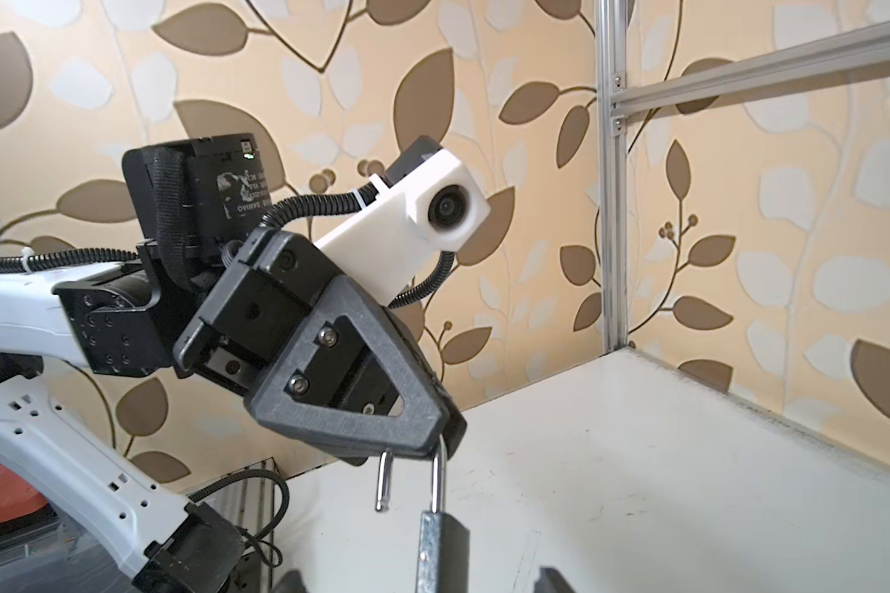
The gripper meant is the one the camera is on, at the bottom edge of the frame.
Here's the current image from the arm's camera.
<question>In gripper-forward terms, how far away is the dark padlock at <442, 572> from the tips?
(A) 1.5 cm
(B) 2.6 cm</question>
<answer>A</answer>
